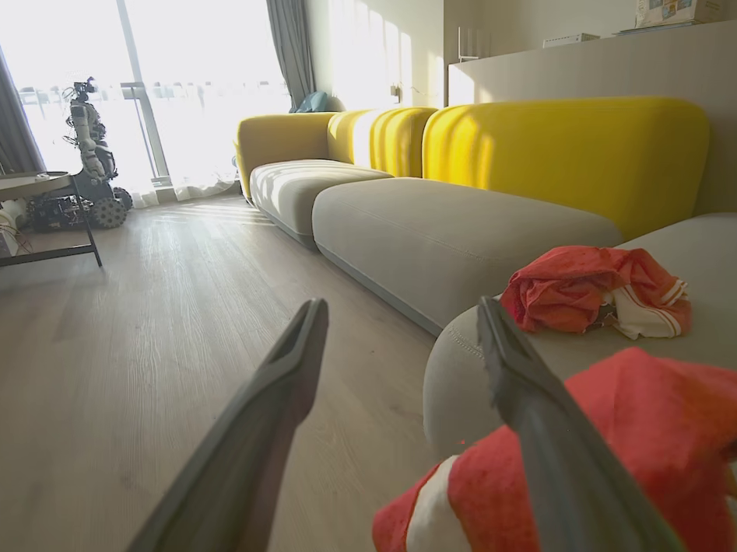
### Of the point at (488, 61) and the point at (67, 459), which is a longer way from the camera?
The point at (488, 61)

### distance from camera to the point at (434, 113) in m?
1.85 meters

### Tell me: the point at (233, 274) or the point at (226, 140), which is nearer the camera?
The point at (233, 274)

